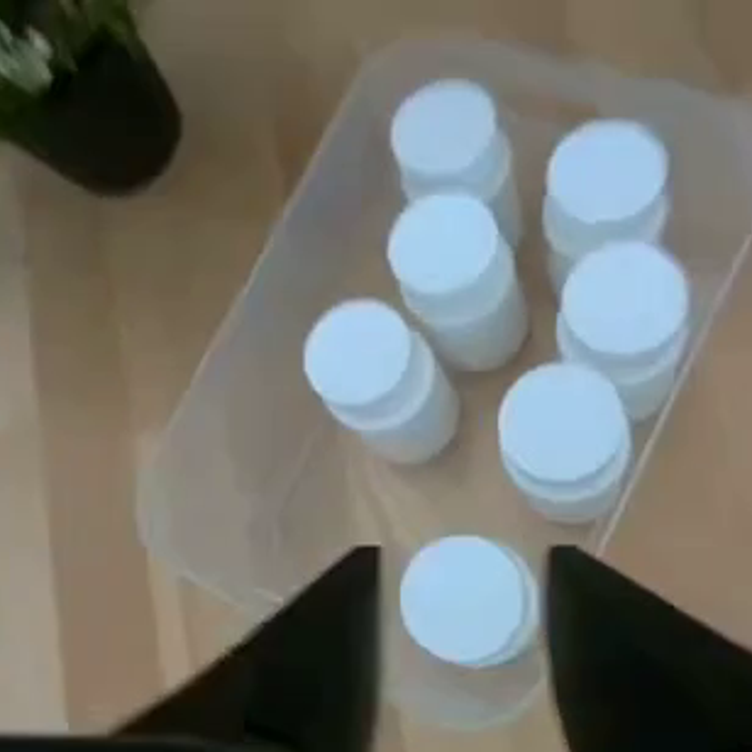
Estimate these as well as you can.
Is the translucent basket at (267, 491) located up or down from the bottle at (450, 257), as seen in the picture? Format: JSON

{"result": "down"}

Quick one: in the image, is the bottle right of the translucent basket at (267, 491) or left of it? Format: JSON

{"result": "right"}

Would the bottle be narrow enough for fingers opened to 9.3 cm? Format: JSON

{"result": true}

